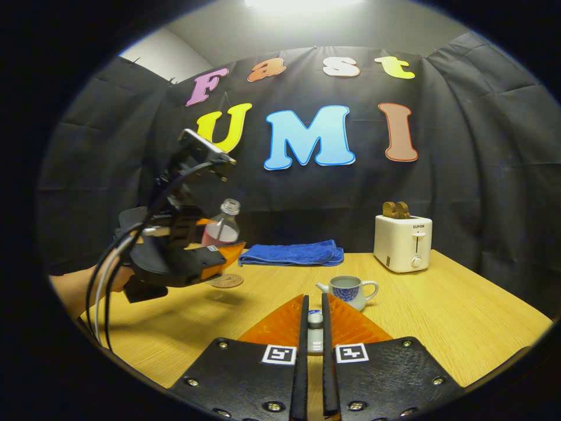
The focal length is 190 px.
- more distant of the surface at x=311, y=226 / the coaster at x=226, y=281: the surface at x=311, y=226
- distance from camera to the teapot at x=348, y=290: 10 in
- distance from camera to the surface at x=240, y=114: 29 in
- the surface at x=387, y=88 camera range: 22 in
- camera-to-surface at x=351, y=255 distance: 24 in
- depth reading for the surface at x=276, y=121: 28 in
